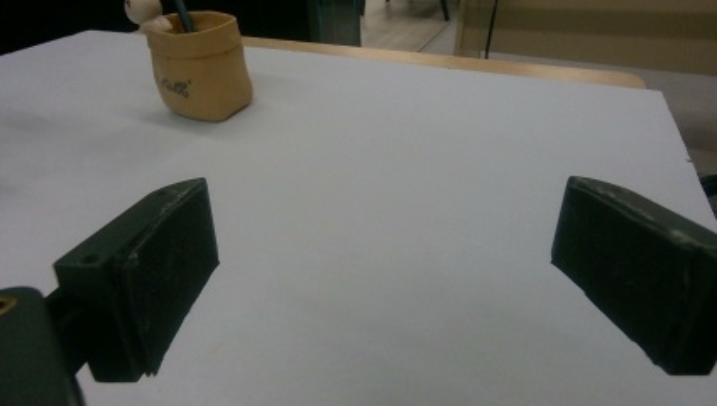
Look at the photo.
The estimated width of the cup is 8 cm.
